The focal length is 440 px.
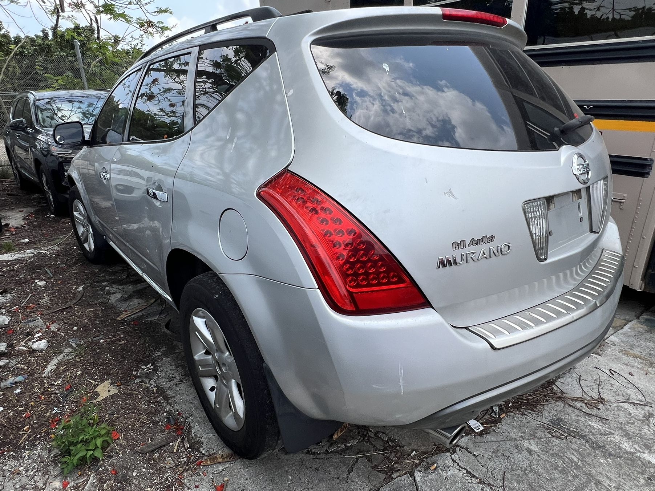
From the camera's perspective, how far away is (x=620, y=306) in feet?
11.8

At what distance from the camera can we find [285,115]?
1.55m

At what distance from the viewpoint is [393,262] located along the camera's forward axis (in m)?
1.36

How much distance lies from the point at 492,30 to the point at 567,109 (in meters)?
0.53

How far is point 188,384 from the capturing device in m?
2.58

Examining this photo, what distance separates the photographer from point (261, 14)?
6.58 feet

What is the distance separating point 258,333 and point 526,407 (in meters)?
1.68

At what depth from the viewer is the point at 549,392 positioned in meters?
2.53

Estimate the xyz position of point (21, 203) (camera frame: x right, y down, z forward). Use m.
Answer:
(-5.10, -0.69, 7.22)

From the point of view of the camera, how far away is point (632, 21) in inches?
111

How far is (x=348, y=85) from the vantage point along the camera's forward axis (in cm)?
151

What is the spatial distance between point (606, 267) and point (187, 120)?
209 centimetres

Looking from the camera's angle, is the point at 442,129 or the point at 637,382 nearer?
the point at 442,129

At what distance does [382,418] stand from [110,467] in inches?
54.8

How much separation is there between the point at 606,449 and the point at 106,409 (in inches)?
101

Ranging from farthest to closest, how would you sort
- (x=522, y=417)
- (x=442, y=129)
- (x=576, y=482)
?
(x=522, y=417), (x=576, y=482), (x=442, y=129)

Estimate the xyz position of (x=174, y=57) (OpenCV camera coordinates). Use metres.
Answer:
(-0.87, -1.06, 2.47)

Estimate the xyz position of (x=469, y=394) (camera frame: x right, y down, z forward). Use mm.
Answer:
(468, 490, 1453)

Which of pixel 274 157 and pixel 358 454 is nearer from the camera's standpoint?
pixel 274 157

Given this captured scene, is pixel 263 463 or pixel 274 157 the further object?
pixel 263 463

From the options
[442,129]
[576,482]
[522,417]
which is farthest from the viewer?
[522,417]

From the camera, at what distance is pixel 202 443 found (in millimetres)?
2142

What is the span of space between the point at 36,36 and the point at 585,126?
66.2ft
